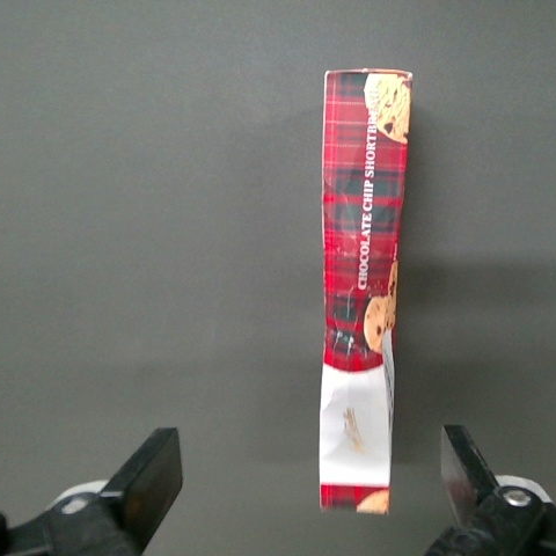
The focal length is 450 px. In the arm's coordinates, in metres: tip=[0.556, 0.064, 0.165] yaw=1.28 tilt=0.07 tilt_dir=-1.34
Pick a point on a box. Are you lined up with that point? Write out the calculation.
Box: at (364, 232)
Spot straight below the gripper: (324, 357)
Error right in the picture ≈ 0.020 m
Error up in the picture ≈ 0.065 m
Picture right, in the arm's axes = (cos(yaw), sin(yaw)) = (cos(1.28), sin(1.28)) = (0.287, 0.958)
Picture up, in the arm's axes = (-sin(yaw), cos(yaw)) = (-0.958, 0.287)
Move = error right · picture right + error up · picture up = 0.020 · (0.287, 0.958) + 0.065 · (-0.958, 0.287) = (-0.057, 0.038) m
Target = tip + move = (0.556, 0.064) + (-0.057, 0.038) = (0.499, 0.102) m
Distance to move = √((-0.057)² + 0.038²) = 0.069 m
Lined up (within 0.02 m)? 0.069 ≥ 0.02, so no
